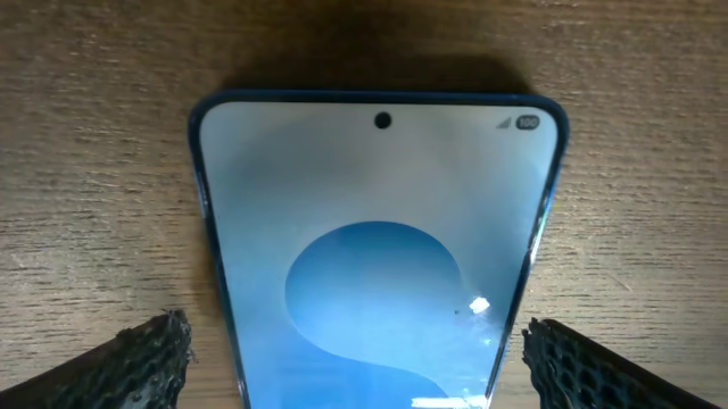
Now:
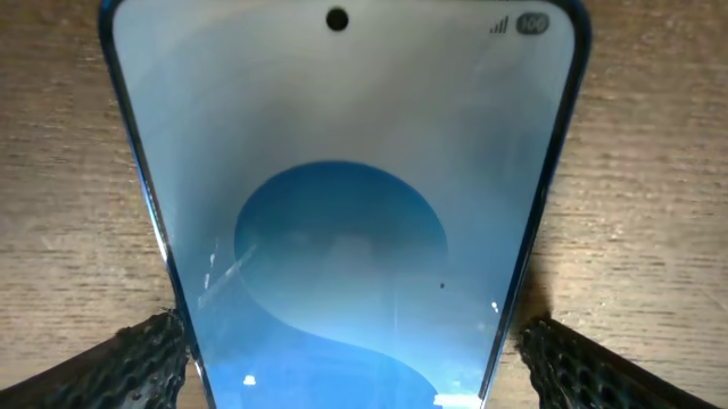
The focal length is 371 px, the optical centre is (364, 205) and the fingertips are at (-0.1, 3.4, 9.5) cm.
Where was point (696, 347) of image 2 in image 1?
[610, 323]
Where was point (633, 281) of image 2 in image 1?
[553, 269]
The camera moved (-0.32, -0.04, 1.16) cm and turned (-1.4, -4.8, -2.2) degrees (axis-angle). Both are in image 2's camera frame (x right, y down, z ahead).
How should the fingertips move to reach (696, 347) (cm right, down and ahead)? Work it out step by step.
Same point in image 1: (610, 323)
Lens distortion: small
Corrected for the turn = (610, 323) rotated by (1.4, 4.8, 2.2) degrees = (650, 330)
Disparity in x = 650 - 696 = -46 px
Pixels from centre = 650 - 364 = 286 px
Depth = (focal length * move right - pixels from centre * move ahead) / disparity = (371 * (-0.32) - 286 * 1.16) / (-46) = (-118.72 - 331.76) / (-46) = -450.48 / (-46) = 9.8 cm
Right of the camera = (x - centre x) * depth / focal length = (696 - 364) * 9.8 / 371 = 8.8 cm
Down from the camera = (y - centre y) * depth / focal length = (347 - 205) * 9.8 / 371 = 3.8 cm
Offset = (right, down, depth) - fingertips = (8.8, 3.8, 9.8) - (-0.1, 3.4, 9.5) = (8.9, 0.4, 0.3) cm
Between the fingers? no
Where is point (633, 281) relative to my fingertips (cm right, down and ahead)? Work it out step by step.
Same point in image 1: (553, 269)
Lens distortion: small
Corrected for the turn = (553, 269) rotated by (1.4, 4.8, 2.2) degrees = (590, 271)
Disparity in x = 590 - 633 = -43 px
Pixels from centre = 590 - 364 = 226 px
Depth = (focal length * move right - pixels from centre * move ahead) / disparity = (371 * (-0.32) - 226 * 1.16) / (-43) = (-118.72 - 262.16) / (-43) = -380.88 / (-43) = 8.9 cm
Right of the camera = (x - centre x) * depth / focal length = (633 - 364) * 8.9 / 371 = 6.5 cm
Down from the camera = (y - centre y) * depth / focal length = (281 - 205) * 8.9 / 371 = 1.8 cm
Offset = (right, down, depth) - fingertips = (6.5, 1.8, 8.9) - (-0.1, 3.4, 9.5) = (6.6, -1.6, -0.6) cm
Between the fingers? no
